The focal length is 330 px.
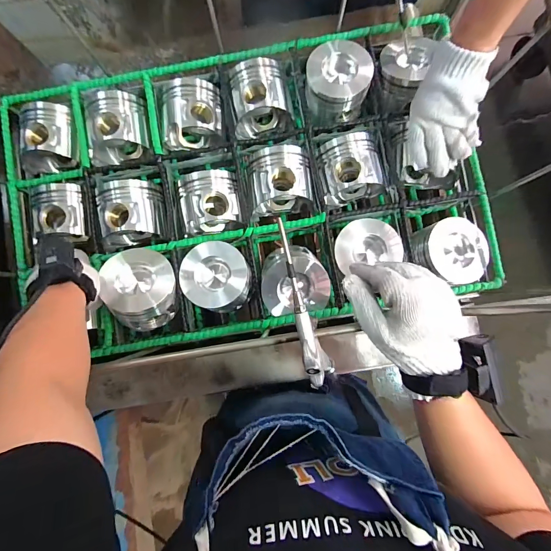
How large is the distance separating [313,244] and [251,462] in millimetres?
455

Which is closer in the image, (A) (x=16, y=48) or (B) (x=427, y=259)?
(B) (x=427, y=259)

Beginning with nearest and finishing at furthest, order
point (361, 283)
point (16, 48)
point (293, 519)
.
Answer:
point (293, 519), point (361, 283), point (16, 48)

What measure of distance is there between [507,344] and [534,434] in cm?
40.0

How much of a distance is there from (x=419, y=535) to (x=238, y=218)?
0.465 m

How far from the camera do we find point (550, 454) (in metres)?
1.367

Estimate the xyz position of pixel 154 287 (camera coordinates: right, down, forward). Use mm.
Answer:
(-193, 19, 524)

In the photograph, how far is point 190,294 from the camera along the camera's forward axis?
1.776 feet

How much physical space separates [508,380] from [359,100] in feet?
4.684

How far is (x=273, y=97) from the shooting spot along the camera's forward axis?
0.562 meters

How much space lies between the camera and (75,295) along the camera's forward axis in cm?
40.4

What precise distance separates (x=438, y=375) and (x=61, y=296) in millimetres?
415

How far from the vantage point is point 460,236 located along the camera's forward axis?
1.808 feet

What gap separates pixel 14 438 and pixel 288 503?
0.195 m

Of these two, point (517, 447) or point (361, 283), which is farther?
point (517, 447)

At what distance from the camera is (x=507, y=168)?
4.865 ft

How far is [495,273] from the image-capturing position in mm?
541

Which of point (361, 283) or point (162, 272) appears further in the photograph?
point (162, 272)

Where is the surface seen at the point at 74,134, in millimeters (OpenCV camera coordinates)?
(-356, -249, 583)

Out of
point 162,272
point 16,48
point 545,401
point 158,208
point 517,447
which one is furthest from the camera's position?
point 517,447

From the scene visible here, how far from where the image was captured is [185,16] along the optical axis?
30.60 inches

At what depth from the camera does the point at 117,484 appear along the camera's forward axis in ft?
3.212

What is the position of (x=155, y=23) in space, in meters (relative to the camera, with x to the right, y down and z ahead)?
(-0.287, -0.606, 0.793)
